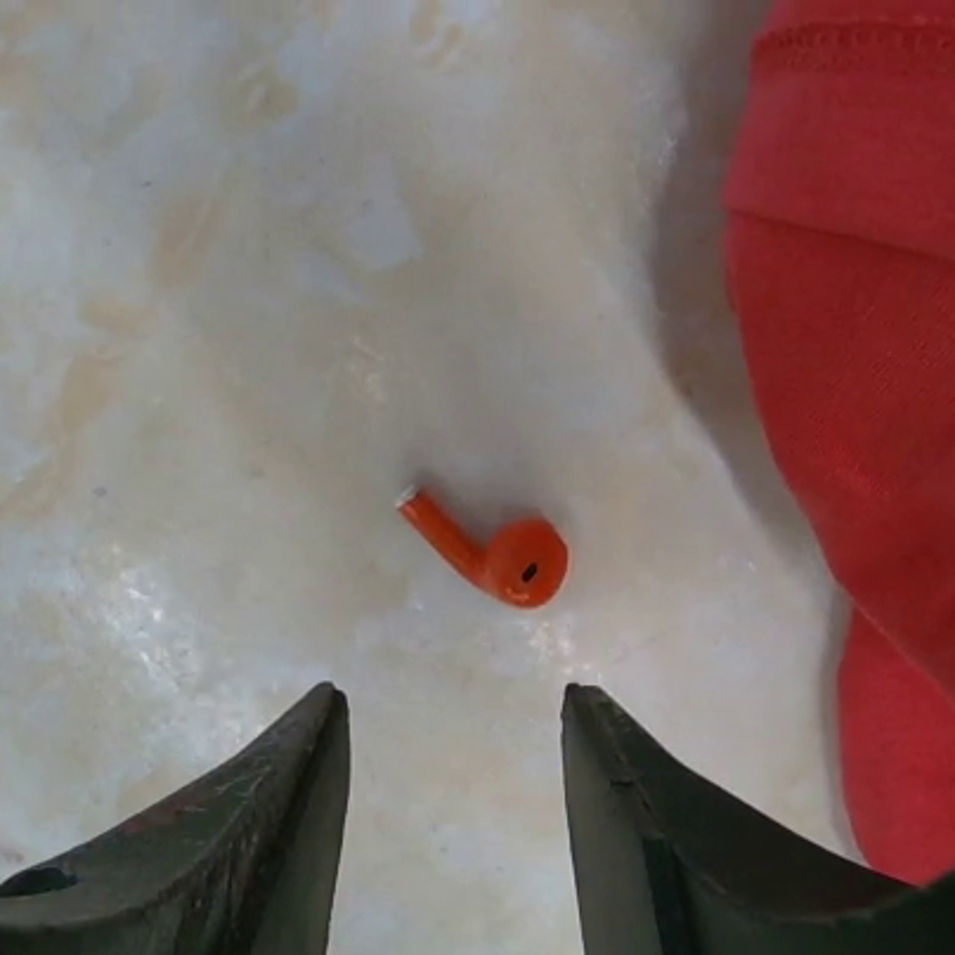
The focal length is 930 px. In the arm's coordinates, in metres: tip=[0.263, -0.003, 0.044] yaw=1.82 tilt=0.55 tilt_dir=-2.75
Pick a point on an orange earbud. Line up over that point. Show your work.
Orange earbud: pixel (518, 568)
Where the gripper would land: (478, 623)
Offset right in the picture ≈ 0.008 m
Offset up in the picture ≈ 0.015 m
Picture right, in the arm's axes = (cos(yaw), sin(yaw)) = (cos(1.82), sin(1.82)) = (-0.247, 0.969)
Picture up, in the arm's axes = (-sin(yaw), cos(yaw)) = (-0.969, -0.247)
Move = offset right × picture right + offset up × picture up = 0.008 × (-0.247, 0.969) + 0.015 × (-0.969, -0.247) = (-0.017, 0.004) m
Goal = tip + move = (0.263, -0.003) + (-0.017, 0.004) = (0.246, 0.001) m
Distance to move = √((-0.017)² + 0.004²) = 0.017 m
Lined up before the move (within 0.02 m)? 0.017 < 0.02, so yes
